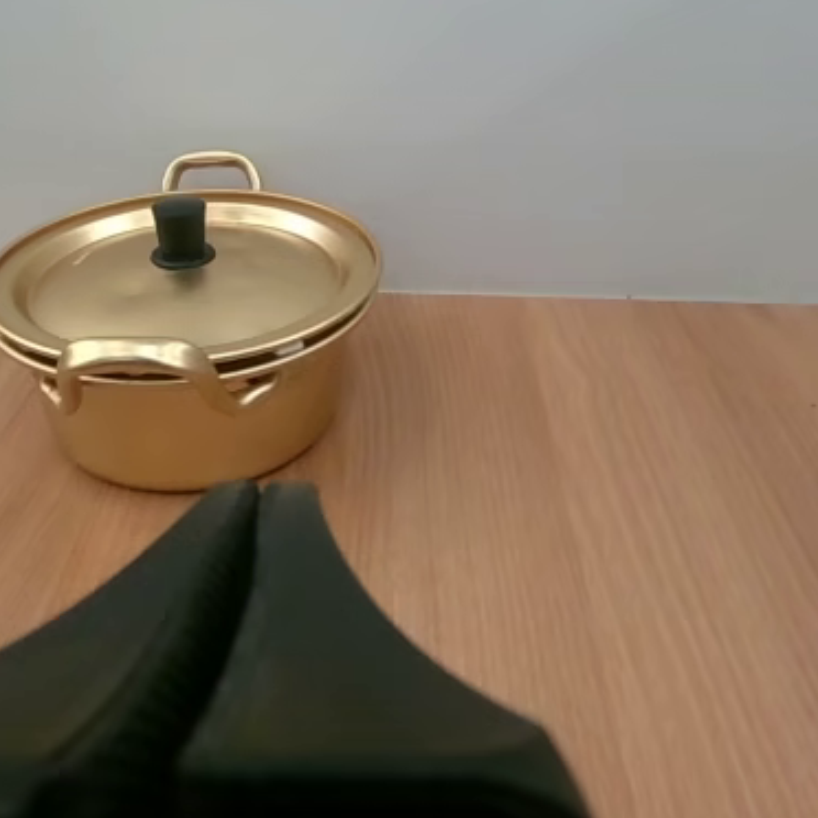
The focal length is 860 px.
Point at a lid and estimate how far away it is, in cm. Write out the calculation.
Location: (236, 271)
Endpoints: (4, 251), (380, 261)
Span in pixels = sqrt((380 - 4)**2 + (261 - 251)**2) = 376 px
Physical span ~ 16.5 cm
Depth = focal length * physical span / span in pixels = 860 * 16.5 / 376 = 37.7 cm
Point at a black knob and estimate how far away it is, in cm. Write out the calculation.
Location: (181, 249)
Endpoints: (183, 196), (183, 269)
Span in pixels = 269 - 196 = 73 px
Physical span ~ 3.1 cm
Depth = focal length * physical span / span in pixels = 860 * 3.1 / 73 = 36.5 cm
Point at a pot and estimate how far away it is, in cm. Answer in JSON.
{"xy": [177, 324], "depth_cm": 32.2}
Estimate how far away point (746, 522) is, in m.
0.33
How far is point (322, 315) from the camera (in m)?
0.33
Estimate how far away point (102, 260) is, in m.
0.38
